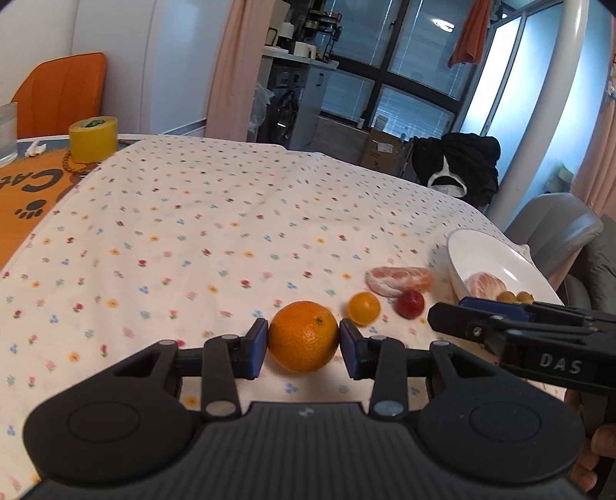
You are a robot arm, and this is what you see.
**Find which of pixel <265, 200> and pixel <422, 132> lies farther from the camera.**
pixel <422, 132>

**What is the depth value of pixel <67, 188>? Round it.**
approx. 0.25 m

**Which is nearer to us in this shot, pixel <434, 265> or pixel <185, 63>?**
pixel <434, 265>

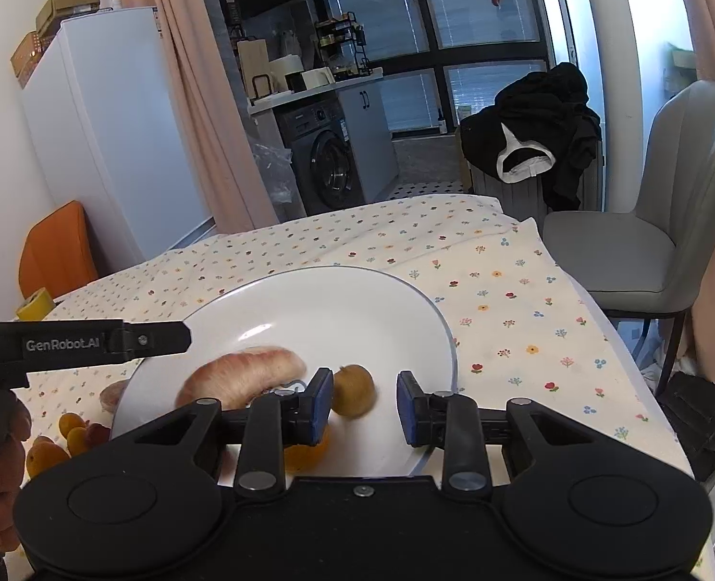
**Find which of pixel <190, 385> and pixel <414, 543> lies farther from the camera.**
pixel <190, 385>

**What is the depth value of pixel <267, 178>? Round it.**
approx. 1.40 m

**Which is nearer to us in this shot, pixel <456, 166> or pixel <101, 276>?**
pixel <101, 276>

